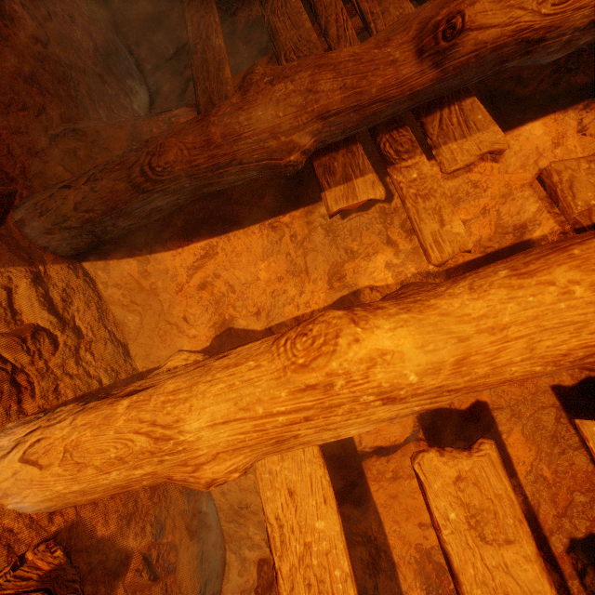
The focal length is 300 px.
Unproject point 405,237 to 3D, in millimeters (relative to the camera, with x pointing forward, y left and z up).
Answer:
(1640, -597, 330)

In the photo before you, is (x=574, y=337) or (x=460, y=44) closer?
(x=574, y=337)

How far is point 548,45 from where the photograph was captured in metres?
1.12

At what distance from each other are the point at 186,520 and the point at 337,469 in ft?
2.65

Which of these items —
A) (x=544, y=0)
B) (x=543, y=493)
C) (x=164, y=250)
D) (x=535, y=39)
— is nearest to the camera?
(x=544, y=0)

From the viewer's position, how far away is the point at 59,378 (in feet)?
4.34

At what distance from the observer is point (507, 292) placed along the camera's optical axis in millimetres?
718

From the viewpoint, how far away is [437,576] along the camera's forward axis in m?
1.38

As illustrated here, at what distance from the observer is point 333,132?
1257 millimetres

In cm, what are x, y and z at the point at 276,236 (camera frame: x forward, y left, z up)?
(173, 12, 35)

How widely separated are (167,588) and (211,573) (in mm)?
361

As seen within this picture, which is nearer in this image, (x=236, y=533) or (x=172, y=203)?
(x=172, y=203)

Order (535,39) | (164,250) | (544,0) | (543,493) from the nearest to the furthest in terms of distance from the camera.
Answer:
(544,0) < (535,39) < (543,493) < (164,250)

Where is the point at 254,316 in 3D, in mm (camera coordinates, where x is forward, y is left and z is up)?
(1737, 252, -111)

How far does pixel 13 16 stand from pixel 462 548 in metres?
3.17

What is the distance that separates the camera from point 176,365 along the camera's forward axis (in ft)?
3.41

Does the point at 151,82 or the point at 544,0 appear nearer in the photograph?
the point at 544,0

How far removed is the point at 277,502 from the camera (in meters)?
1.01

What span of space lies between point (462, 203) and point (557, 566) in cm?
162

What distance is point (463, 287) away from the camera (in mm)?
771

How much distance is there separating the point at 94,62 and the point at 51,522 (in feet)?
10.0

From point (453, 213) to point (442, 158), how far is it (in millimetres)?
263

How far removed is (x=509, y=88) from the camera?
1.57m
